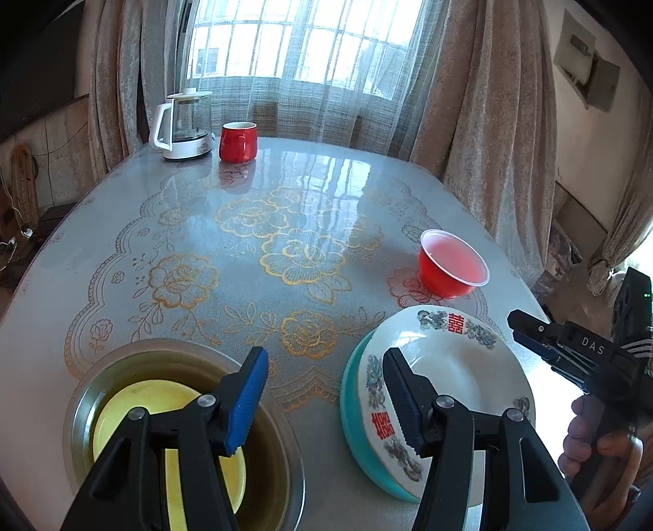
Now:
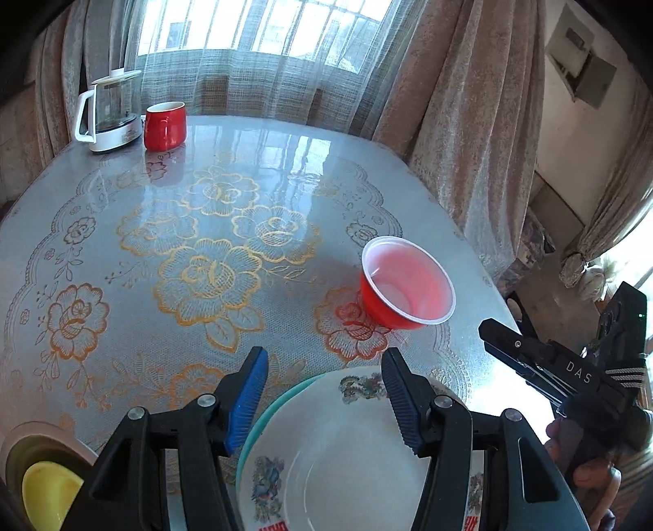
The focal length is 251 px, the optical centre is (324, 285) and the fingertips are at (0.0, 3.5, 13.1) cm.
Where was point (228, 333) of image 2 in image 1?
[326, 291]
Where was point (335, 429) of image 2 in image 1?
[415, 348]
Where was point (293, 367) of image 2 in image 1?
[377, 316]
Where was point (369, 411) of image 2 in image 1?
[437, 338]
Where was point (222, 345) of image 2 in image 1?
[322, 299]
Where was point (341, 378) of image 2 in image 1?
[418, 311]
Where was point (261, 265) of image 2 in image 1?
[344, 249]
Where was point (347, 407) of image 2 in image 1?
[422, 333]
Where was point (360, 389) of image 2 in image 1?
[430, 321]
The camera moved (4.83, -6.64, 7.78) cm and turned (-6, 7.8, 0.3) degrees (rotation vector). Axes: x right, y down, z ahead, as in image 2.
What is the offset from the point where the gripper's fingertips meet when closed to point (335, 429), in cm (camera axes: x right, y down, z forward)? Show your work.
Match in image 1: (415, 348)
Lens distortion: too large to triangulate
Depth by eye ≈ 16.0 cm
Right of the camera ≈ 0.8 cm
Down from the camera ≈ 10.4 cm
Offset = (right, down, depth) − fingertips = (0.8, 10.4, 16.0) − (0.0, 3.5, 13.1) = (0.8, 6.9, 2.9) cm
Between the fingers? no
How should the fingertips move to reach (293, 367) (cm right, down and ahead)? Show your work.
Match in image 1: (377, 316)
Lens distortion: small
Without the rotation = (377, 316) rotated by (6, -7.8, -0.3) degrees = (342, 289)
Shift in y = 289 − 367 = -78 px
Pixels from centre = 289 − 285 = 4 px
Depth = (focal length × move down − pixels from centre × move ahead) / shift = (251 × (-6.64) − 4 × 7.78) / (-78) = (-1666.64 − 31.12) / (-78) = -1697.76 / (-78) = 21.8 cm
Right of the camera ≈ -2.8 cm
Down from the camera ≈ 7.4 cm
Offset = (right, down, depth) − fingertips = (-2.8, 7.4, 21.8) − (0.0, 3.5, 13.1) = (-2.8, 3.9, 8.7) cm
Between the fingers? no
